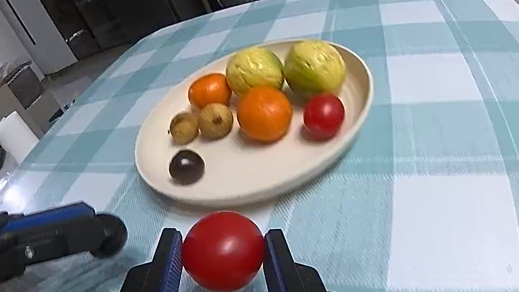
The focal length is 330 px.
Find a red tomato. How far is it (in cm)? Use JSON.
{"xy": [223, 257], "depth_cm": 11.1}
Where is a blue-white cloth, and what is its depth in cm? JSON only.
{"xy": [472, 139], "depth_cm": 16.9}
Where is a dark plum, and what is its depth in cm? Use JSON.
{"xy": [186, 166], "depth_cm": 23.3}
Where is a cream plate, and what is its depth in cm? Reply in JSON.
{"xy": [313, 166], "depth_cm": 17.7}
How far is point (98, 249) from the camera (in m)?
0.163
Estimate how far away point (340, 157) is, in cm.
20.9
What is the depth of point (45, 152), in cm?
43.1
